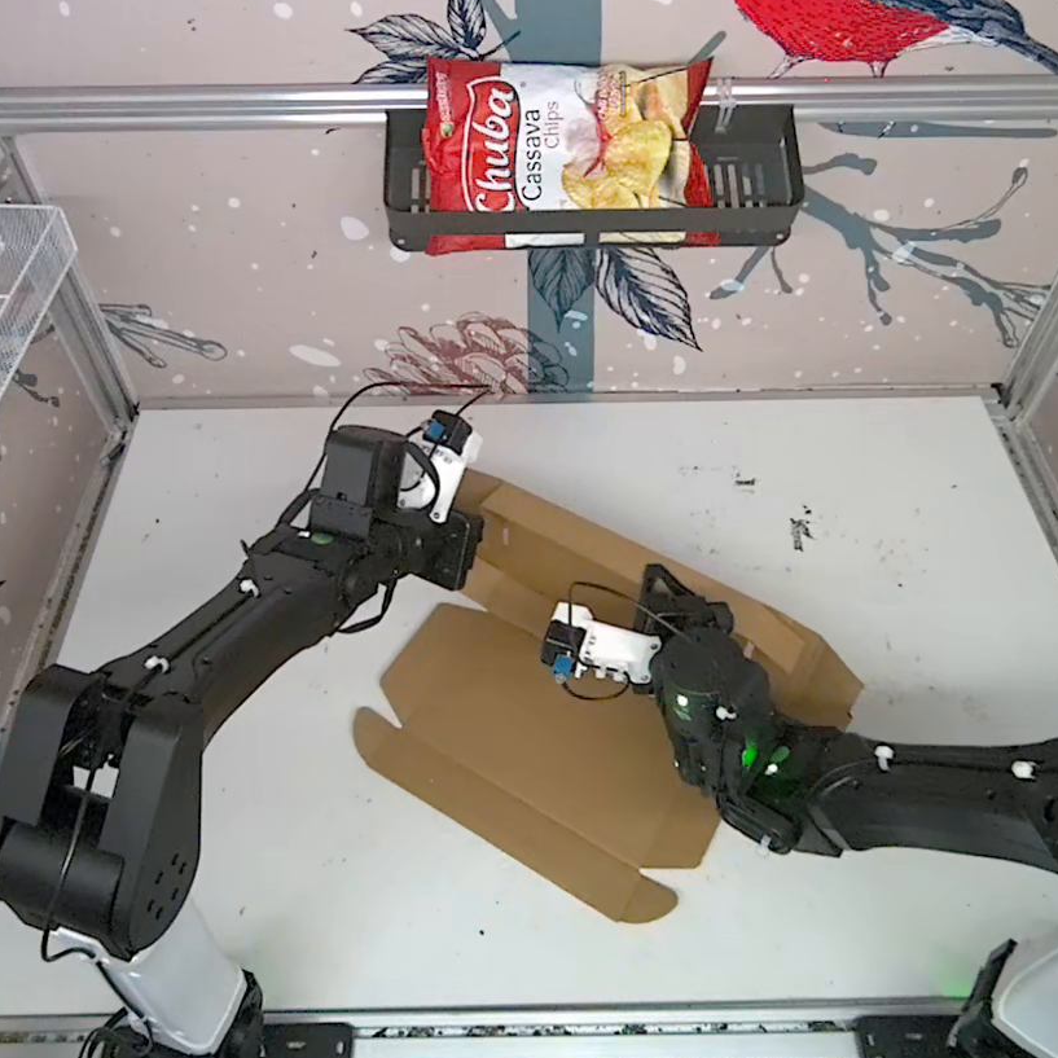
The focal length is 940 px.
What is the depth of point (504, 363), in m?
1.24
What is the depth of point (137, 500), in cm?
114.6
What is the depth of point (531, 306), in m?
1.18
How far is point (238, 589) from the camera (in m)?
0.60
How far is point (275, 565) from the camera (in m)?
0.64
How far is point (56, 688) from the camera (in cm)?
48.1
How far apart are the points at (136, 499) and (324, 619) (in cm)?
61.0
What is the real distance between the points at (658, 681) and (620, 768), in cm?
21.1
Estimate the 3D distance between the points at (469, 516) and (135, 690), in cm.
37.5
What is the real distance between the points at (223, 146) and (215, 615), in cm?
63.7
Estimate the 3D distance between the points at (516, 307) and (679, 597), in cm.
49.9
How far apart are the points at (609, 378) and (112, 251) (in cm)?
62.6
